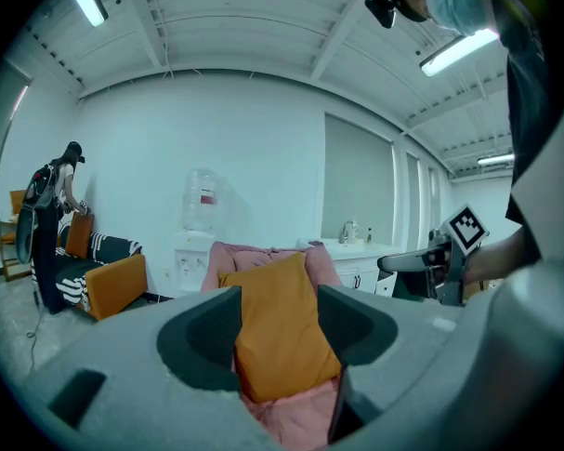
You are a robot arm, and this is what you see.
does the pillow at pixel (279, 324) sit closer to the lens than the point at (322, 139) does yes
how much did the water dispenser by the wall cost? can't tell from the photo
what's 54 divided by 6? it's 9
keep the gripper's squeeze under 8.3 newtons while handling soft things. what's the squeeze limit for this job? the limit is 8.3 newtons.
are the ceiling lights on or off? the ceiling lights are on.
What distance separates the pillow at pixel (279, 324) from the point at (322, 139)? That's roughly 1.77 meters.
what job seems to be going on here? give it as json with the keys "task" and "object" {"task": "handling a cushion at a seat", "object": "mustard-orange cushion"}
Which is the closer of the two, the point at (308, 186) or the point at (384, 174)? The point at (308, 186) sits closer.
